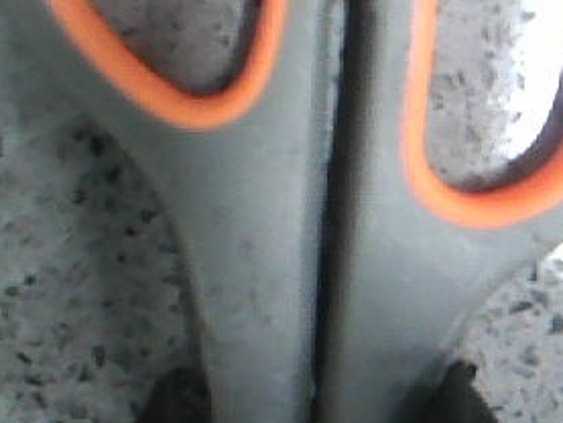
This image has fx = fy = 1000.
- What's the depth to the point at 222,98? Reply in plain English.
- Somewhere near 11.0 cm.
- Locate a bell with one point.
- I don't see the bell anywhere in the frame.
- Where in the image do you see the scissors, and how far from the camera (in centimetres)?
- 279,249, 11.1 cm
